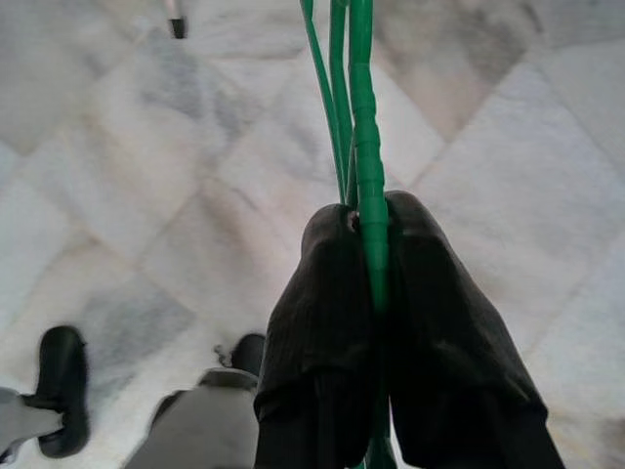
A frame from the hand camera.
From where this photo was taken, how far away is the surface at (504, 153)? Tell me briefly. Answer: The depth is 700 millimeters.
Tell me how far into the scene the surface at (214, 121) sits, measured from the camera. Tell me briefly. Answer: The camera is 692 millimeters from the surface at (214, 121).
Work out how far the surface at (158, 294) is from the surface at (214, 121). Tell me briefly. Answer: I get 308 millimeters.
